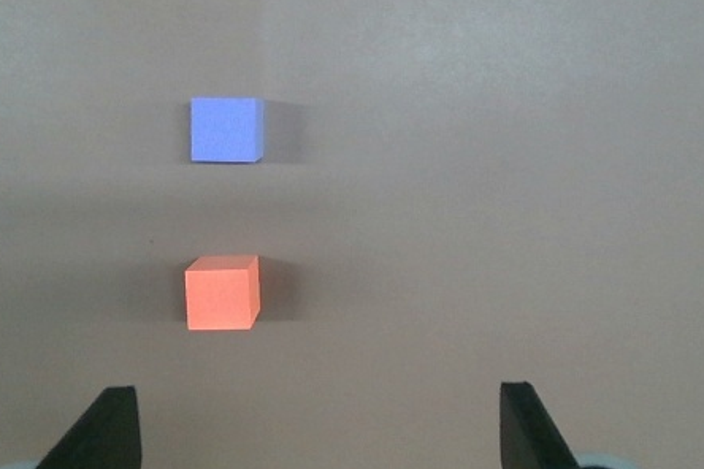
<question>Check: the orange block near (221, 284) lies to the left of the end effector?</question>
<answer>Yes.</answer>
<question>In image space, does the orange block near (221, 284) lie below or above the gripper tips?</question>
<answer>The orange block near (221, 284) appears above the gripper tips in the picture.</answer>
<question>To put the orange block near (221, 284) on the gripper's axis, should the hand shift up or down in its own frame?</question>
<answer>It's down.</answer>
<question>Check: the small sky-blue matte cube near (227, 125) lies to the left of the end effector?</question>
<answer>Yes.</answer>
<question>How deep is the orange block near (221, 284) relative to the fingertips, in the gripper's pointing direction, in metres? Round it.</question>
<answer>Something like 0.42 metres.</answer>
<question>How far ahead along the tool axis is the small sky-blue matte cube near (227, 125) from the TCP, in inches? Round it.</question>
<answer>Approx. 16 inches.</answer>
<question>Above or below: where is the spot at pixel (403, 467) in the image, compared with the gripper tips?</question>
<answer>The spot at pixel (403, 467) appears below the gripper tips in the image.</answer>
